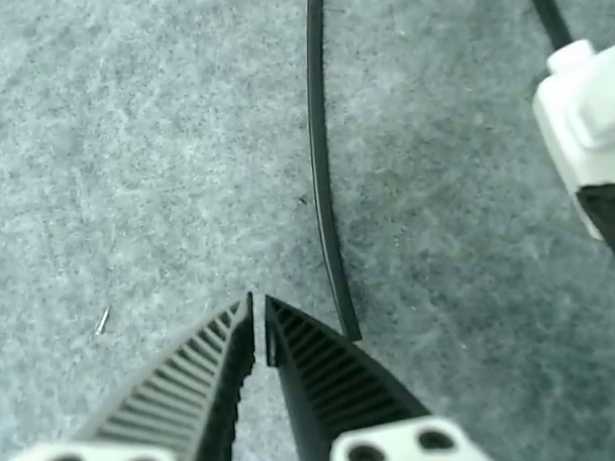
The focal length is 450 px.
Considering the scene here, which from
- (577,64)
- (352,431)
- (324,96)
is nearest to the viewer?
(352,431)

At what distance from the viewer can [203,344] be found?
10.3 centimetres

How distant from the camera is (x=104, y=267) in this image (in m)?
0.17

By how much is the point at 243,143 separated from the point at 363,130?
0.141 feet

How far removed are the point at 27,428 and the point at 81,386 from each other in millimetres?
28

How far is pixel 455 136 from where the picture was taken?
150 millimetres

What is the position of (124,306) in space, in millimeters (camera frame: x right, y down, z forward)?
(-68, 28, 168)

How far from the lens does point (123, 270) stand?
16.9cm

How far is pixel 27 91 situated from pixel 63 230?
6.1 cm

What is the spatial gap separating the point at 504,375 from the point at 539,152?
0.07m

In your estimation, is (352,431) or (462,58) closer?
(352,431)

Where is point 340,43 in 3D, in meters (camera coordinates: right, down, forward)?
(0.012, -0.065, 0.160)

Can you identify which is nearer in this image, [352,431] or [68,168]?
[352,431]

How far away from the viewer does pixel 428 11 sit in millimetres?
154

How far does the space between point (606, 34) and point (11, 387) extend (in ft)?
0.80

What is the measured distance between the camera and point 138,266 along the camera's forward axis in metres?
0.17

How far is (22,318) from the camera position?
0.18 metres

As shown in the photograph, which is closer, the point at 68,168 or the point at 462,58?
the point at 462,58

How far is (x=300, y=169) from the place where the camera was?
159mm

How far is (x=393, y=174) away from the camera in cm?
15.2

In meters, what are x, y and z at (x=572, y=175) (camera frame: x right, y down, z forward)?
(0.075, -0.016, 0.131)

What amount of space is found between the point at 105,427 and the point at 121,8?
16.2 cm

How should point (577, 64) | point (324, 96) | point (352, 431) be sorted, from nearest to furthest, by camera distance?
point (352, 431) → point (577, 64) → point (324, 96)
